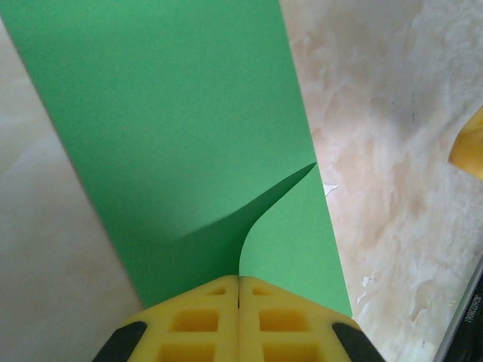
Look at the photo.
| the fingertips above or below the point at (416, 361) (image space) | Above. |
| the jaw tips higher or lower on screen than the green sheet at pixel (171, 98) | Lower. |
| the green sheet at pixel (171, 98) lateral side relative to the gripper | Left. |
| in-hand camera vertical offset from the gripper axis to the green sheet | Up: 55 millimeters. |
